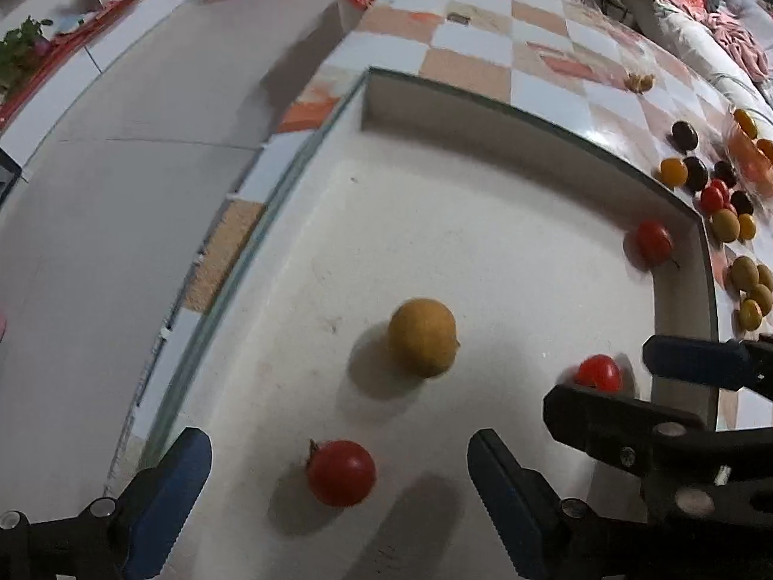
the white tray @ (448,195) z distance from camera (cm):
17
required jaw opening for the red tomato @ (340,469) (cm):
2
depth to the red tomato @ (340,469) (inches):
4
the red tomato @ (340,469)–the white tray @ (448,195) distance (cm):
14
